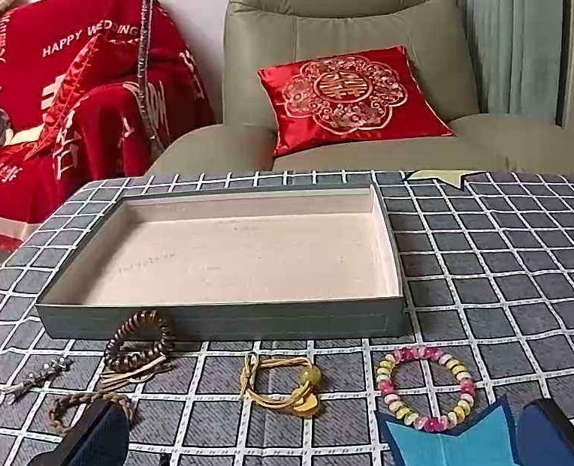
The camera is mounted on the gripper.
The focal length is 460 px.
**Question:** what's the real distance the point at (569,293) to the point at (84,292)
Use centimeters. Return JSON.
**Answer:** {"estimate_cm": 44}

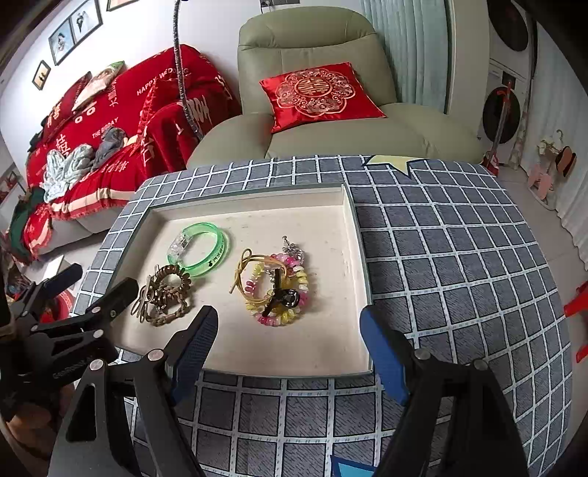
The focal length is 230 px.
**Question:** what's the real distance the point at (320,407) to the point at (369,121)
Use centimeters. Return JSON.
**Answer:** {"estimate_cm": 78}

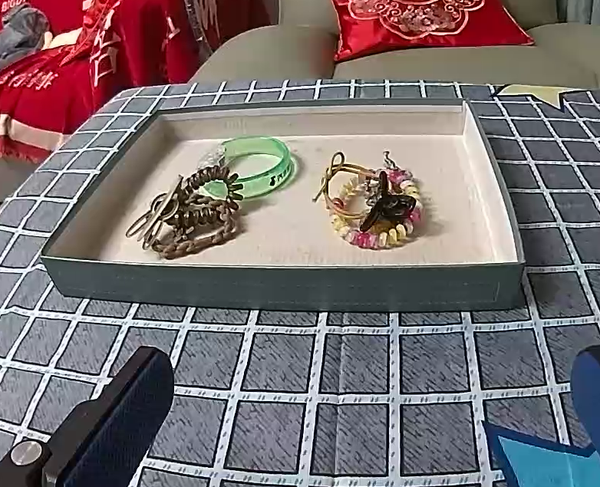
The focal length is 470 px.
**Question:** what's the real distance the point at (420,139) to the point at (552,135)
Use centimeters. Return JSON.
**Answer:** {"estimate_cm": 13}

